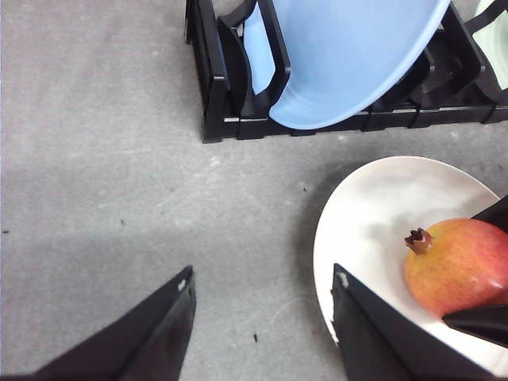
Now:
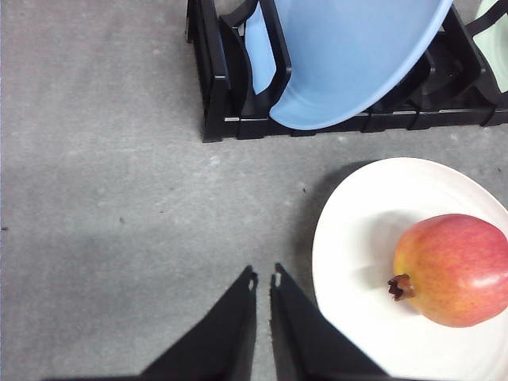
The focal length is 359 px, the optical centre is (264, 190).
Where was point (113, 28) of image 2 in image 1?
[112, 30]
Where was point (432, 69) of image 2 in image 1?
[432, 67]
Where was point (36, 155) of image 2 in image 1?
[36, 157]
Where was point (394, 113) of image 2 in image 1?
[394, 111]
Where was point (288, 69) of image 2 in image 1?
[287, 69]
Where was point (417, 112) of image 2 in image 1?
[417, 110]
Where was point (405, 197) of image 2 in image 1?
[406, 195]
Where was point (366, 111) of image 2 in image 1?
[366, 110]
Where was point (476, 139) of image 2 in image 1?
[477, 136]
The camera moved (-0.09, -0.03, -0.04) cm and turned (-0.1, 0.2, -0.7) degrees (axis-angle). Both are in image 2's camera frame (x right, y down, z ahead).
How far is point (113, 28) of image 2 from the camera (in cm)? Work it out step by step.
Match in image 1: (112, 30)
Lens distortion: small
With the camera's turn undone = (112, 30) rotated by (0.1, -0.2, 0.7) degrees = (112, 27)
Parallax in x = 112 - 113 = -1 px, too small to triangulate
Depth ~ 33.1 cm
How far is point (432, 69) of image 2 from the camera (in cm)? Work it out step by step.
Match in image 1: (432, 67)
Lens distortion: small
With the camera's turn undone = (432, 67) rotated by (0.1, -0.2, 0.7) degrees = (432, 69)
Parallax in x = 432 - 432 = 0 px, too small to triangulate
Depth ~ 29.4 cm
